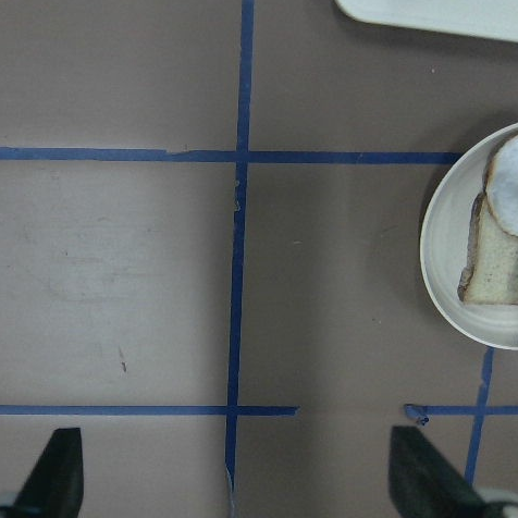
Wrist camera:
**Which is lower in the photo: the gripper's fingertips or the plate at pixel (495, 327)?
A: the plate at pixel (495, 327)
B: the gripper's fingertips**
B

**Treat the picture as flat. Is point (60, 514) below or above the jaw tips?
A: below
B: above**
A

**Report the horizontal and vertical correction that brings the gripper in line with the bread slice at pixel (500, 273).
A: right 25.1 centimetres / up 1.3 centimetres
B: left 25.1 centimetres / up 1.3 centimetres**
A

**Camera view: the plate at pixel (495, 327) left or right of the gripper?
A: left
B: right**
B

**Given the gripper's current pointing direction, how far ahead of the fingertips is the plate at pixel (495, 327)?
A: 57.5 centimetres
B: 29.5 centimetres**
B

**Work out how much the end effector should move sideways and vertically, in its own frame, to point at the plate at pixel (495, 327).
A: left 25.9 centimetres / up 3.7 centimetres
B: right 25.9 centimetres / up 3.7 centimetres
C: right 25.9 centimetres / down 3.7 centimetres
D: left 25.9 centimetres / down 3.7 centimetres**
C

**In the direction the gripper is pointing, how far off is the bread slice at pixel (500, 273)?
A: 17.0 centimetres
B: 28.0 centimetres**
B

